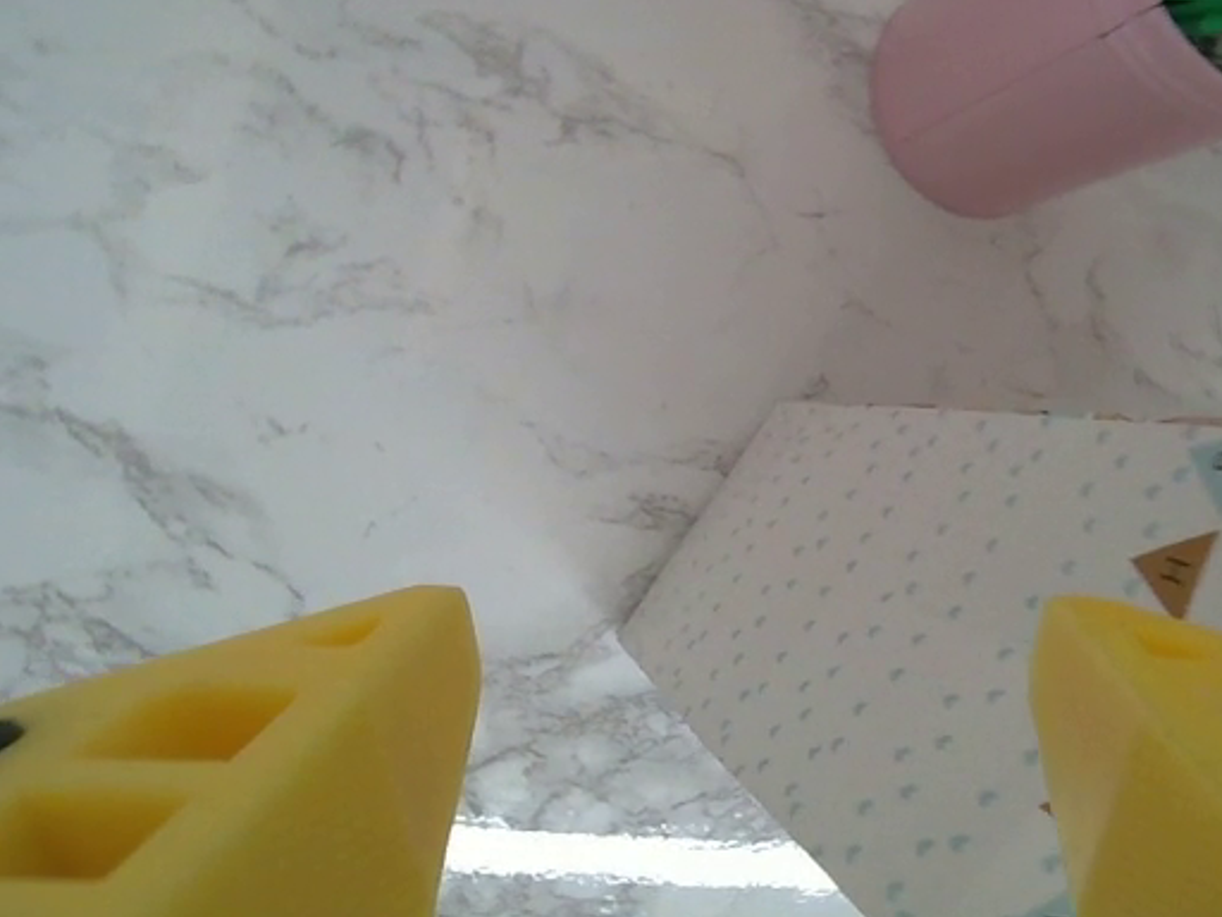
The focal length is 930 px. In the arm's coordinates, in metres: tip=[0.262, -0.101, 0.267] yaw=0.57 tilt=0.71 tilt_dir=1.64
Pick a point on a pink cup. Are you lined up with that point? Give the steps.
Pink cup: pixel (1034, 77)
Going straight down, the gripper lands at: (486, 495)
Gap right in the picture ≈ 0.159 m
Gap up in the picture ≈ 0.142 m
Picture right, in the arm's axes = (cos(yaw), sin(yaw)) = (cos(0.57), sin(0.57)) = (0.842, 0.540)
Picture up, in the arm's axes = (-sin(yaw), cos(yaw)) = (-0.540, 0.842)
Move = gap right · picture right + gap up · picture up = 0.159 · (0.842, 0.540) + 0.142 · (-0.540, 0.842) = (0.057, 0.205) m
Goal = tip + move = (0.262, -0.101) + (0.057, 0.205) = (0.319, 0.104) m
Distance to move = √(0.057² + 0.205²) = 0.213 m
Lined up (within 0.02 m)? 0.213 ≥ 0.02, so no
